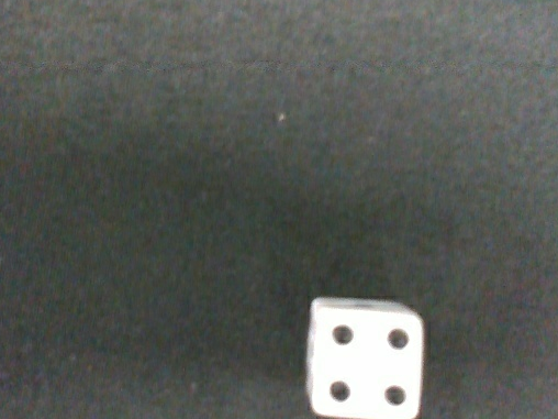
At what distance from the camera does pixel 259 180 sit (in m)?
0.116

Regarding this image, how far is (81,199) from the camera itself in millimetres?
115

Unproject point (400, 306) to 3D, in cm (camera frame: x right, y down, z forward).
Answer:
(2.0, 1.6, 11.0)

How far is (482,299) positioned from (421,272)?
11 millimetres

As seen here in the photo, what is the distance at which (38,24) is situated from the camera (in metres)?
0.116

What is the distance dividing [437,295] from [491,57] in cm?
4.2

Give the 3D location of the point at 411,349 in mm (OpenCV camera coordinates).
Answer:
(20, 21, 101)

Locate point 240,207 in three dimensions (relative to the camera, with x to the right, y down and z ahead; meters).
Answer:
(-0.007, 0.000, 0.115)

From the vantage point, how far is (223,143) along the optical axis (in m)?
0.116

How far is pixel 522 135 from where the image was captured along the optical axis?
11.6 cm

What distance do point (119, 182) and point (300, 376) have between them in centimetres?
4.6

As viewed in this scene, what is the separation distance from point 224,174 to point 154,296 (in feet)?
0.080

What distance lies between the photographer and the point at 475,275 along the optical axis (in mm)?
116

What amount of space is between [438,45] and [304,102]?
0.025m

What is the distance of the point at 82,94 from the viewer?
116 mm

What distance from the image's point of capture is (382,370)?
100mm

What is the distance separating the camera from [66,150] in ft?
0.378

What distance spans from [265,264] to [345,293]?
1.5cm
